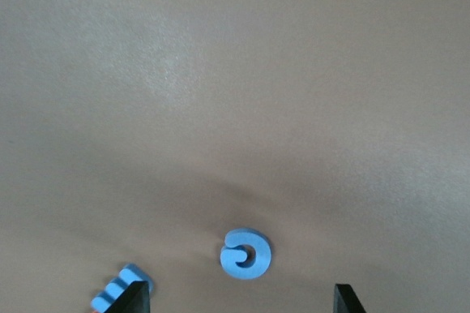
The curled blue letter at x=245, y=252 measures 3.3 centimeters across.
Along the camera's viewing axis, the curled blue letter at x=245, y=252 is 20.5 centimeters out.
